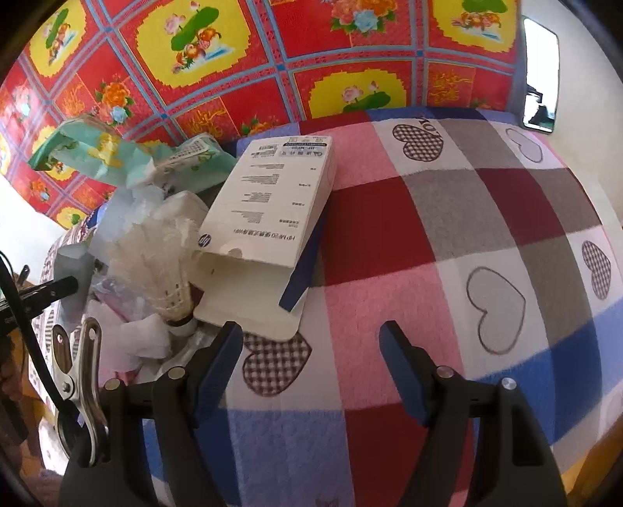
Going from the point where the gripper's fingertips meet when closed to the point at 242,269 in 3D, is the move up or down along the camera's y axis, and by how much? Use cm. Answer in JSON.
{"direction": "up", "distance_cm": 3.2}

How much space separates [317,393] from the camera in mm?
127

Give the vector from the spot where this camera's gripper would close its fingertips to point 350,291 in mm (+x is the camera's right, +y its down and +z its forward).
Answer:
(23, -18, 21)

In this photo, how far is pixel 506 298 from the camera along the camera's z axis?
0.387 feet

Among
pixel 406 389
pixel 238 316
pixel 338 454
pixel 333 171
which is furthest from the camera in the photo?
pixel 333 171

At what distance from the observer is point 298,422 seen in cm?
12.0

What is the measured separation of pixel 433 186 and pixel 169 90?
0.287 meters

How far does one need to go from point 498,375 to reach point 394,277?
9.6 cm

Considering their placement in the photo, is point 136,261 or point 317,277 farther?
point 317,277

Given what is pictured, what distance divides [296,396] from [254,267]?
3.60 inches

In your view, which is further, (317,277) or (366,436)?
(317,277)

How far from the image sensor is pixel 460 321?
0.122 meters

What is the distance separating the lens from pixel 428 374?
0.072 meters

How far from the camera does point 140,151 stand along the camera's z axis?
13.1 centimetres

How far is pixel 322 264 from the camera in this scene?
0.163 metres

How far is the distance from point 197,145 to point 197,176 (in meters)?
0.030

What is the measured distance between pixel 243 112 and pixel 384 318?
0.838 ft

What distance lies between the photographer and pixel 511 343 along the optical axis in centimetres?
10.6

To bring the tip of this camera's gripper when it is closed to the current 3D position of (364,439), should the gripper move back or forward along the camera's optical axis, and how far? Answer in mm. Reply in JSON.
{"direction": "back", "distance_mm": 21}

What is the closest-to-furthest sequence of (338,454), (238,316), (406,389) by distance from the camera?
(406,389) < (338,454) < (238,316)

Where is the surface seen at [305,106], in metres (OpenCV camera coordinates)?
(-0.007, -0.175, 0.230)

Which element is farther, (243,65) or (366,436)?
(243,65)

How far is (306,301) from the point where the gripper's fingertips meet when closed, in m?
0.027

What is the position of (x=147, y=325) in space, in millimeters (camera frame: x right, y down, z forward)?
(-109, 42, 129)

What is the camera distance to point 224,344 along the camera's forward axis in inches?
3.56

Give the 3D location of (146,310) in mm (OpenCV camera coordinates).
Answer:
(-122, 35, 144)

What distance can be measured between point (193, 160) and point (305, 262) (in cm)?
12.9
